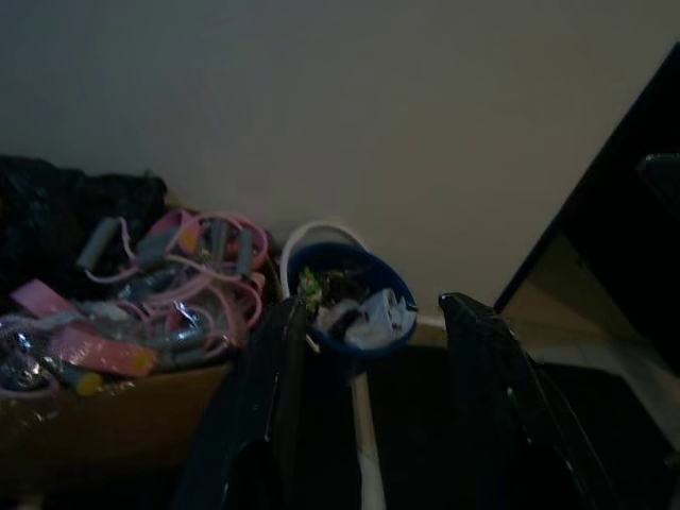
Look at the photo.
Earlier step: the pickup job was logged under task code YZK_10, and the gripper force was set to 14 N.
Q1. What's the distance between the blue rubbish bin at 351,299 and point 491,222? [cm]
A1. 35.1 cm.

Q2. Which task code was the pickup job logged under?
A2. The pickup job was logged under task code YZK_10.

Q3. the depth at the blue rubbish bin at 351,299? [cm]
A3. 90.4 cm.

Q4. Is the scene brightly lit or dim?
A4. The scene is dim, with much of the lower part in deep shadow.

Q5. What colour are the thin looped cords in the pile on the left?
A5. Pink

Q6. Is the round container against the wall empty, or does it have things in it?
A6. It has things in it, including some crumpled plastic.

